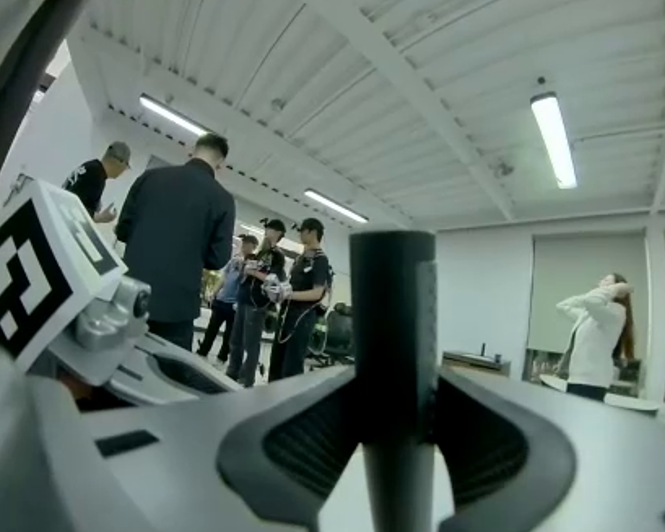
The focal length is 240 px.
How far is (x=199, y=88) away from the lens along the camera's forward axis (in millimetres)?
2345

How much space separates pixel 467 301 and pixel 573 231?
1845mm

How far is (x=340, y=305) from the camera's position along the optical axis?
170.49 inches

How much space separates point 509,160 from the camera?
5.426ft

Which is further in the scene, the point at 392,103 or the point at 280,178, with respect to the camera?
the point at 280,178

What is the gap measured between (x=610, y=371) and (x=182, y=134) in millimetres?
5537

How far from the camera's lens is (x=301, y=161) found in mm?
3112

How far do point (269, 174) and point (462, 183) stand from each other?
3.13m

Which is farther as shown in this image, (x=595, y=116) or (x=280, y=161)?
(x=280, y=161)

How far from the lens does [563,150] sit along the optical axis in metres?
1.21

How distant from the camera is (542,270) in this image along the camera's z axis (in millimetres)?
2532

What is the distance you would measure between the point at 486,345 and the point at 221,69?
14.957 feet

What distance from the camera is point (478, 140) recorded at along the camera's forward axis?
1.90m

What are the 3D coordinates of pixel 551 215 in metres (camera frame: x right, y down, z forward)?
(2.757, -0.617, 2.278)

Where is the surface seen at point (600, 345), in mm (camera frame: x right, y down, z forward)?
(1472, 518, 848)

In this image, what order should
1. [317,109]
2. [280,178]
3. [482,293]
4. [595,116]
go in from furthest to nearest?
[280,178] → [482,293] → [317,109] → [595,116]

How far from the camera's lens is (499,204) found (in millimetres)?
2487

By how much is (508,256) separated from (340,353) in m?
2.87

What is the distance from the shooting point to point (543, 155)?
66.17 inches

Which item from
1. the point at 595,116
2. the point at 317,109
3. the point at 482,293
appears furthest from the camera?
the point at 482,293

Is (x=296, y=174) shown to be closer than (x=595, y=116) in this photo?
No

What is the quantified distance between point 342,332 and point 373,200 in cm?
211.2

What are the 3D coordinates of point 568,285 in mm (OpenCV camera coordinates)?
(2937, 326, 2210)
